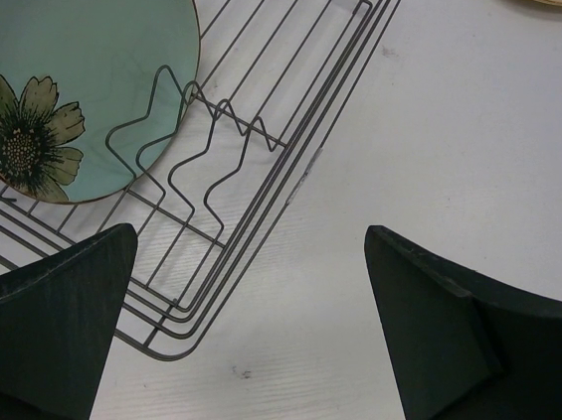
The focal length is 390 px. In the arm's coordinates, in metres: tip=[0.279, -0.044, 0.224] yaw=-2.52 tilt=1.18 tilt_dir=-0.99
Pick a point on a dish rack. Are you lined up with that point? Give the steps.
Dish rack: pixel (295, 15)
Where the gripper would land if lowered straight down: (236, 274)
Gap right in the image ~ 0.056 m
Gap up in the image ~ 0.275 m
Image right, in the arm's axes = (cos(yaw), sin(yaw)) = (cos(-2.52), sin(-2.52)) = (-0.813, -0.582)
Image up, in the arm's axes = (-sin(yaw), cos(yaw)) = (0.582, -0.813)
Move = gap right * image right + gap up * image up = 0.056 * (-0.813, -0.582) + 0.275 * (0.582, -0.813) = (0.115, -0.256) m
Target = tip + move = (0.279, -0.044) + (0.115, -0.256) = (0.394, -0.300) m
Length of the move = sqrt(0.115**2 + (-0.256)**2) = 0.281 m
Lined up (within 0.02 m)? 0.281 >= 0.02, so no
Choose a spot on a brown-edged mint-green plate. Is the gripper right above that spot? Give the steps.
Brown-edged mint-green plate: pixel (73, 25)
Where the gripper would land if lowered straight down: (236, 274)
Gap right in the image ~ -0.111 m
Gap up in the image ~ 0.141 m
Image right, in the arm's axes = (cos(yaw), sin(yaw)) = (cos(-2.52), sin(-2.52)) = (-0.813, -0.582)
Image up, in the arm's axes = (-sin(yaw), cos(yaw)) = (0.582, -0.813)
Move = gap right * image right + gap up * image up = -0.111 * (-0.813, -0.582) + 0.141 * (0.582, -0.813) = (0.172, -0.050) m
Target = tip + move = (0.279, -0.044) + (0.172, -0.050) = (0.451, -0.094) m
Length of the move = sqrt(0.172**2 + (-0.050)**2) = 0.179 m
Lined up (within 0.02 m)? 0.179 >= 0.02, so no
